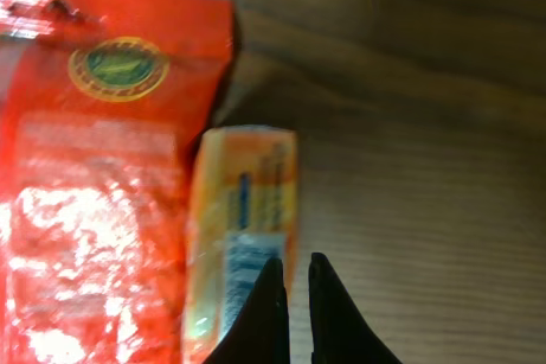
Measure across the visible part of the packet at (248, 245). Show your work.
Actual size ≈ 3.0 cm
Edges: (187, 243), (295, 248)
Size in the image = √((295 − 187)² + (248 − 243)²) = 108 px
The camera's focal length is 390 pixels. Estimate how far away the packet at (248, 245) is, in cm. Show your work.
Distance = focal length × actual size ÷ size in the image = 390 × 3.0 ÷ 108 = 10.8 cm
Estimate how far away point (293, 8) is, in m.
0.150
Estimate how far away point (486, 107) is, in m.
0.159
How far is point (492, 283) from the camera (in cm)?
16.4
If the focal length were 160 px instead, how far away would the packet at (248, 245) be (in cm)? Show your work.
Distance = focal length × actual size ÷ size in the image = 160 × 3.0 ÷ 108 = 4.4 cm
